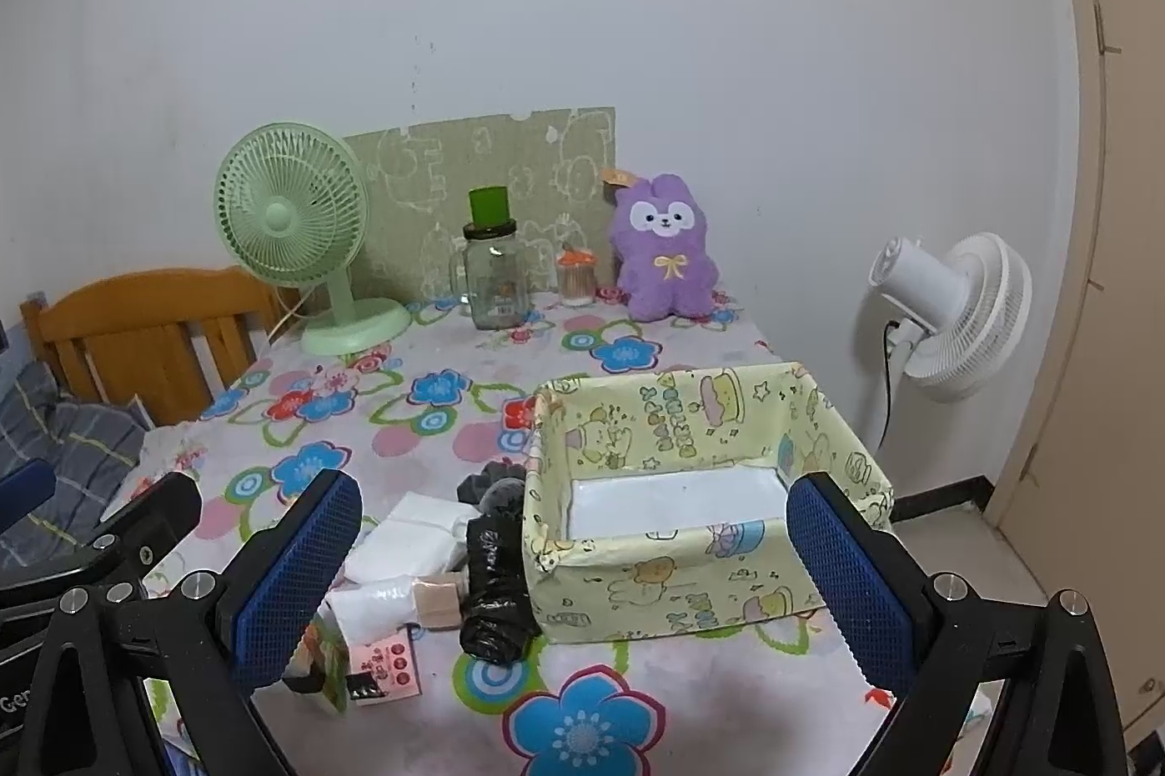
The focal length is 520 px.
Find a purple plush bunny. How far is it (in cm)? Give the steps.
Pixel: (658, 233)
Edge pixels: (621, 259), (705, 240)
Apparent size = sqrt((705 - 621)^2 + (259 - 240)^2) = 86 px
Actual size ≈ 12.0 cm
Distance = focal length * actual size / apparent size = 520 * 12.0 / 86 = 72.6 cm
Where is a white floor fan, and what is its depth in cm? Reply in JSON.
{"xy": [968, 301], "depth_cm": 61.2}
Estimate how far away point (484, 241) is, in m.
0.654
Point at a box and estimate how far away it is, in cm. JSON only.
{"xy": [625, 425], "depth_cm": 36.6}
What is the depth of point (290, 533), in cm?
8.1
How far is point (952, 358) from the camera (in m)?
0.609
